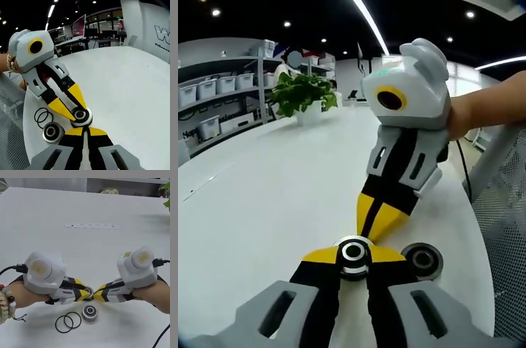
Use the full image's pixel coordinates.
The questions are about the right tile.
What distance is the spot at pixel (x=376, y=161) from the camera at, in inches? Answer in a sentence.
The spot at pixel (x=376, y=161) is at a depth of 6.5 inches.
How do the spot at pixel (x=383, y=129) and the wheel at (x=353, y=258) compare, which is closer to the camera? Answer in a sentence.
Of the two, the spot at pixel (x=383, y=129) and the wheel at (x=353, y=258), the one nearest the camera is the wheel at (x=353, y=258).
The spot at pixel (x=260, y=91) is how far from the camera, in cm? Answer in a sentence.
The depth of the spot at pixel (x=260, y=91) is 183.1 centimetres.
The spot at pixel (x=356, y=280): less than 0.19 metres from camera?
yes
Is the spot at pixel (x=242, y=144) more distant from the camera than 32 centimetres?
yes
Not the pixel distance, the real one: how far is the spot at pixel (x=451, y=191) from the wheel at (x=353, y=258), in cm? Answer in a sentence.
A straight line from the spot at pixel (x=451, y=191) to the wheel at (x=353, y=258) would be 19.8 centimetres long.
